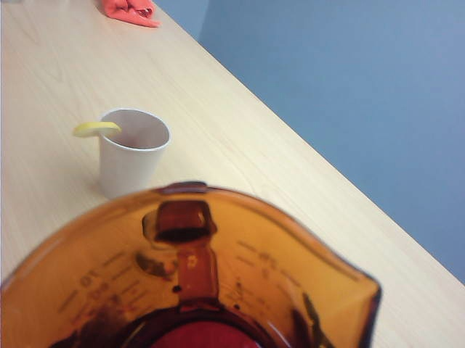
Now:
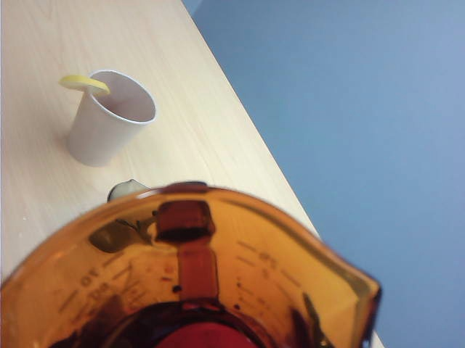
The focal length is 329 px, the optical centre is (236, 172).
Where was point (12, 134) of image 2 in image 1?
[49, 194]
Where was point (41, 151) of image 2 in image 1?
[79, 202]
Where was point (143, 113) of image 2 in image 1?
[159, 139]
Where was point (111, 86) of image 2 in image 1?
[121, 123]
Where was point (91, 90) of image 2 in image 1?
[102, 132]
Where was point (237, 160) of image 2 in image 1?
[269, 157]
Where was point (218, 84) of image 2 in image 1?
[232, 89]
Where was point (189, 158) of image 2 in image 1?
[220, 169]
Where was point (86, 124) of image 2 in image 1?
[108, 165]
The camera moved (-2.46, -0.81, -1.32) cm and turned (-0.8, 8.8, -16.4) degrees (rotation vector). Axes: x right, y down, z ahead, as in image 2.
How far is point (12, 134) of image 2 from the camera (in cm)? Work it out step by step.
In image 1: (49, 194)
Lens distortion: small
Without the rotation = (49, 194) rotated by (0.8, -8.8, 16.4) degrees = (-22, 124)
Shift in x = -22 - 12 = -34 px
Pixels from centre = -22 - 236 = -258 px
Depth = (focal length * move right - pixels from centre * move ahead) / shift = (329 * (-2.46) - (-258) * (-1.32)) / (-34) = (-809.34 - 340.56) / (-34) = -1149.9 / (-34) = 33.8 cm
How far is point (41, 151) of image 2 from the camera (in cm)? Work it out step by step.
In image 1: (79, 202)
Lens distortion: small
Without the rotation = (79, 202) rotated by (0.8, -8.8, 16.4) degrees = (10, 143)
Shift in x = 10 - 41 = -31 px
Pixels from centre = 10 - 236 = -226 px
Depth = (focal length * move right - pixels from centre * move ahead) / shift = (329 * (-2.46) - (-226) * (-1.32)) / (-31) = (-809.34 - 298.32) / (-31) = -1107.66 / (-31) = 35.7 cm
